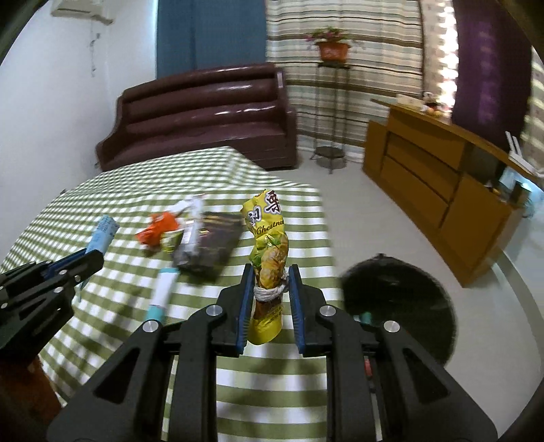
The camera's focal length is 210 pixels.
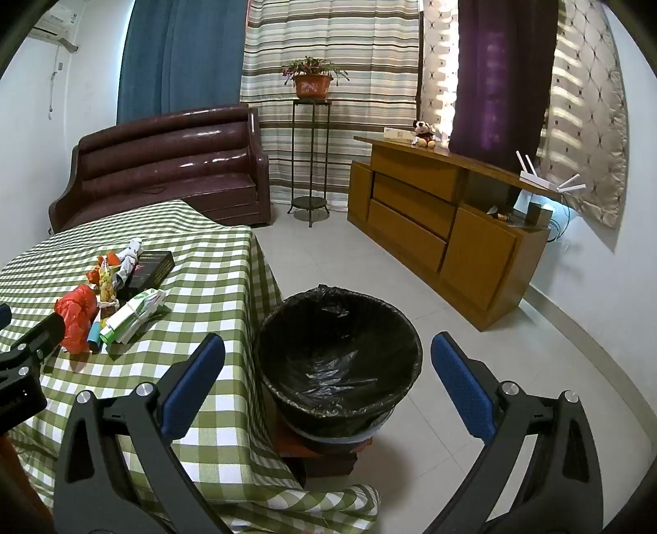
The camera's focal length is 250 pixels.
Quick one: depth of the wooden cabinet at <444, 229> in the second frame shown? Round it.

Approximately 43 inches.

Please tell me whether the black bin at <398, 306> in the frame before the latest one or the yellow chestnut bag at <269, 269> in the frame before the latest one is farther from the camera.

The black bin is farther.

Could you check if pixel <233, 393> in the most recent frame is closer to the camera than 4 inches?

No

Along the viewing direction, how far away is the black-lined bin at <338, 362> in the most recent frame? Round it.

16 inches, roughly.

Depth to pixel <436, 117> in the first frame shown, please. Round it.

Its depth is about 38 inches.

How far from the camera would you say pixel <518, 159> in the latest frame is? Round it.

Maybe 39 inches.

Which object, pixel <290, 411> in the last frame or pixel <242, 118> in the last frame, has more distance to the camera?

That's pixel <242, 118> in the last frame.

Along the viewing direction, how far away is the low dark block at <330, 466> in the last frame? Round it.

Approximately 17 inches.

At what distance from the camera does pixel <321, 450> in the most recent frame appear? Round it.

The camera is 14 inches from pixel <321, 450> in the most recent frame.

